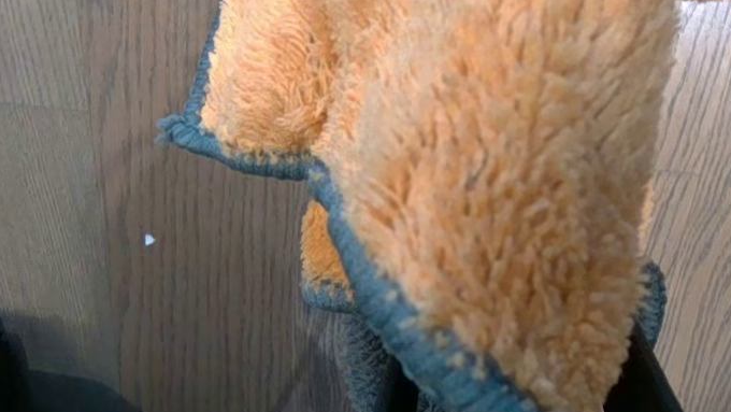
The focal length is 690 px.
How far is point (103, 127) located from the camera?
0.452 m

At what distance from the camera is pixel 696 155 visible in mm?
413

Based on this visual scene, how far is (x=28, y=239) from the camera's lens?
19.16 inches

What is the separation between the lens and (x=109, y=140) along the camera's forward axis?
45.4cm

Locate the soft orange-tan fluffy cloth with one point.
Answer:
[490,130]

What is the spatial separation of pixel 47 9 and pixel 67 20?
0.012 m

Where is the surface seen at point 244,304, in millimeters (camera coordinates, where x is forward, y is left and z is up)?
(485, 83, -68)

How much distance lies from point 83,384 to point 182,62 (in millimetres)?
256

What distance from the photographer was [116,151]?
45.7 centimetres

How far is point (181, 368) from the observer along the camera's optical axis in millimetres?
510

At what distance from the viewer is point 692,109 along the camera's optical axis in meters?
0.404

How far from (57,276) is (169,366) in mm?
97

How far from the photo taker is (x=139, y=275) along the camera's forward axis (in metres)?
0.487

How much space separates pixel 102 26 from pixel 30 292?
19.7cm

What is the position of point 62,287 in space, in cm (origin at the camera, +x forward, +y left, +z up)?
(49.8, 20.7, -5.7)
